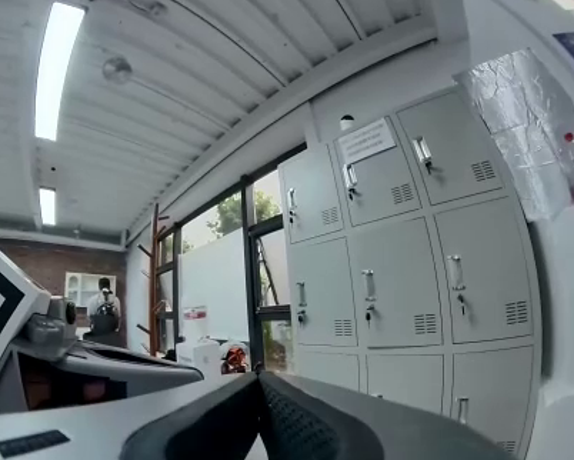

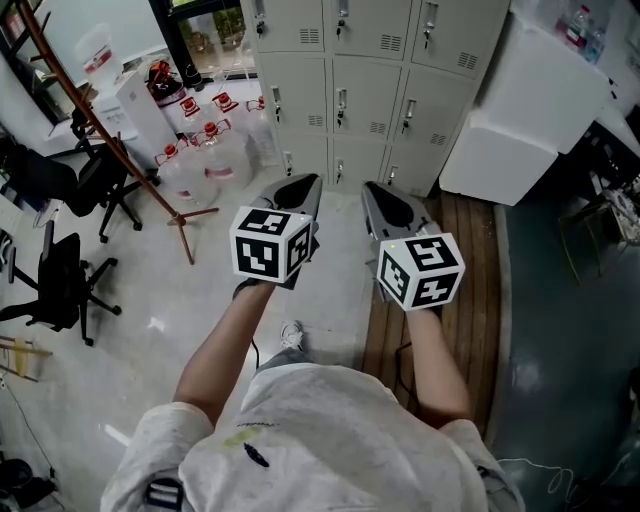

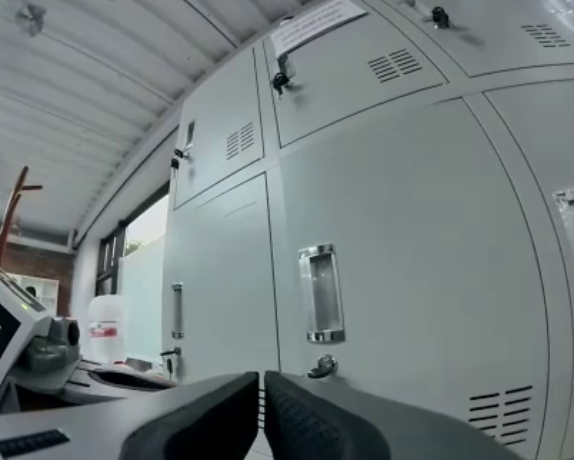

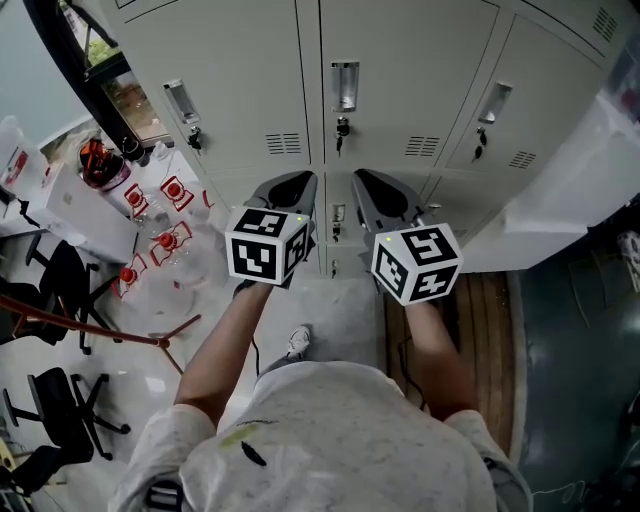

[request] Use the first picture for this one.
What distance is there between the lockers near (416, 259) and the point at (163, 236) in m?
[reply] 4.01 m
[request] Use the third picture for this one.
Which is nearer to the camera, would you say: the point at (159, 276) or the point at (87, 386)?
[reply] The point at (87, 386)
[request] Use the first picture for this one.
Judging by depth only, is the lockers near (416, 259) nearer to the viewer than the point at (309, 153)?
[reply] Yes
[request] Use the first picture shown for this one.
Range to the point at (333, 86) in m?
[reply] 1.63 m
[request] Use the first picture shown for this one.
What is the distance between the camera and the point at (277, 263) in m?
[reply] 2.04 m
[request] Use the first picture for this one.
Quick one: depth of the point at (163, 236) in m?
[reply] 3.62 m
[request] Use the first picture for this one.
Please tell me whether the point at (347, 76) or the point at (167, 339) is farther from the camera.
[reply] The point at (167, 339)
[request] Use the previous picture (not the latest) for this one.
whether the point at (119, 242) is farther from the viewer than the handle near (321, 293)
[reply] Yes
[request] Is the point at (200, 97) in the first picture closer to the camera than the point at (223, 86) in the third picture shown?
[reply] No
